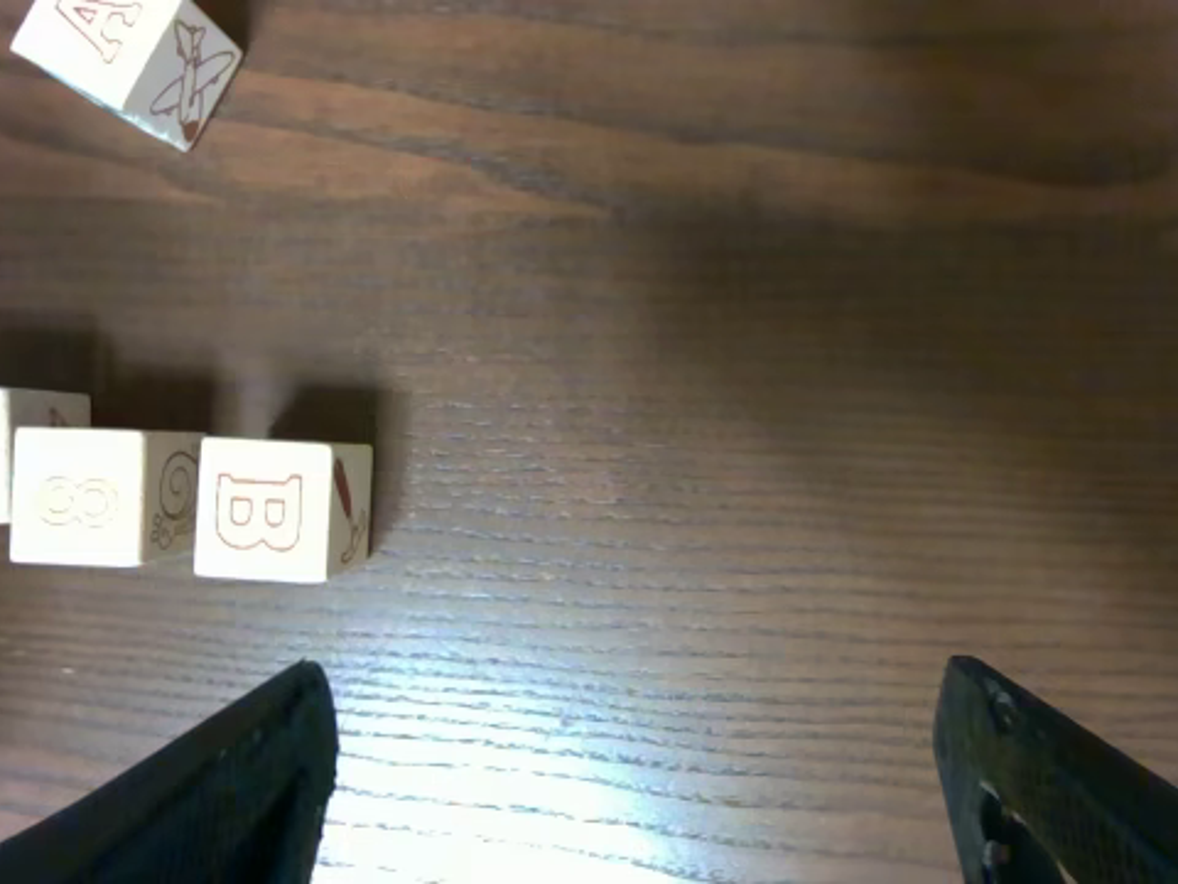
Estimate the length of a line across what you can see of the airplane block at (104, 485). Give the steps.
Actual span ≈ 3.0 cm
Edges: (102, 566), (107, 431)
Apparent span = √((107 − 102)² + (566 − 431)²) = 135 px
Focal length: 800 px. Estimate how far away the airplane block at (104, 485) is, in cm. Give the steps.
Distance = focal length × actual span ÷ apparent span = 800 × 3.0 ÷ 135 = 17.8 cm
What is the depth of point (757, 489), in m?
0.199
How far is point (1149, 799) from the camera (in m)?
0.063
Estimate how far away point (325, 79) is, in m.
0.204
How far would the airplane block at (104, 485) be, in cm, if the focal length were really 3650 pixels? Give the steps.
Distance = focal length × actual span ÷ apparent span = 3650 × 3.0 ÷ 135 = 81.1 cm
